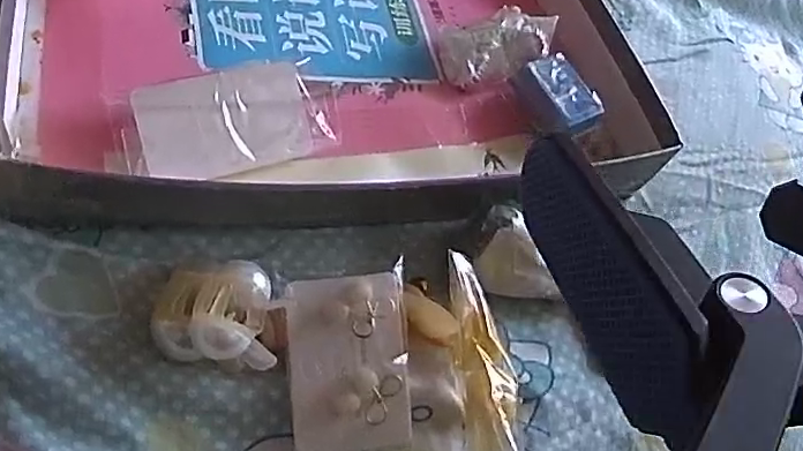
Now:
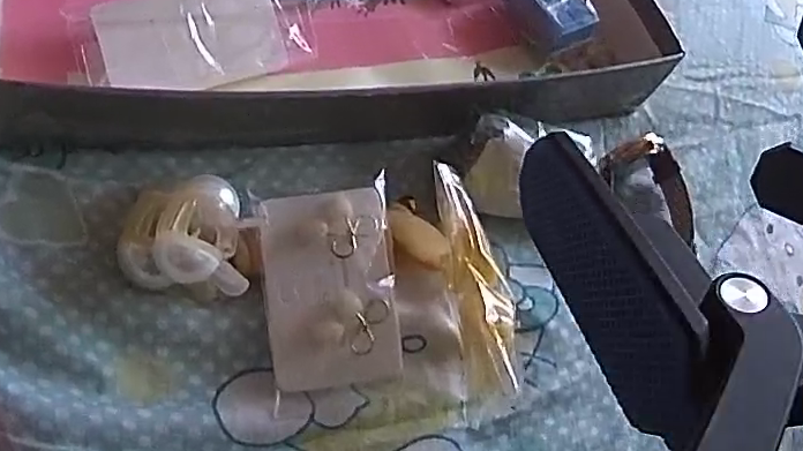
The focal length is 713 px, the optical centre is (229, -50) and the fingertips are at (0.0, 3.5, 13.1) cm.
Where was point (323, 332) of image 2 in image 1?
[341, 403]
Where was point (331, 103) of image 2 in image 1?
[354, 190]
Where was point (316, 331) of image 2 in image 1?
[335, 403]
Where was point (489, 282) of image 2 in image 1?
[494, 360]
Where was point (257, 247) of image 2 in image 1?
[283, 325]
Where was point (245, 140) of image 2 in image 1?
[272, 222]
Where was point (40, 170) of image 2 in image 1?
[79, 247]
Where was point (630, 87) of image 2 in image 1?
[629, 175]
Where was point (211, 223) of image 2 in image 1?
[244, 305]
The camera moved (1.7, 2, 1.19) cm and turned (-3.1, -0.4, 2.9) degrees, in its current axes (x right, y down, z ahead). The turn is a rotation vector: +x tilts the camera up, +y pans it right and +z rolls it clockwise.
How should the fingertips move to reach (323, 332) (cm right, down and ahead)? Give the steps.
Match in image 1: (341, 403)
Lens distortion: too large to triangulate
Depth ≈ 19.2 cm
Right of the camera ≈ 2.8 cm
Down from the camera ≈ 11.5 cm
Offset = (right, down, depth) − fingertips = (2.8, 11.5, 19.2) − (0.0, 3.5, 13.1) = (2.8, 8.0, 6.1) cm
Would closing now pinch that exact spot? no
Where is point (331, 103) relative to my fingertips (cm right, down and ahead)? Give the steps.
Match in image 1: (354, 190)
Lens distortion: too large to triangulate
Depth ≈ 22.7 cm
Right of the camera = (x − centre x) × depth ÷ focal length = (331 − 229) × 22.7 ÷ 713 = 3.2 cm
Down from the camera = (y − centre y) × depth ÷ focal length = (103 − (-50)) × 22.7 ÷ 713 = 4.9 cm
Offset = (right, down, depth) − fingertips = (3.2, 4.9, 22.7) − (0.0, 3.5, 13.1) = (3.2, 1.4, 9.6) cm
Would closing now pinch that exact spot? no
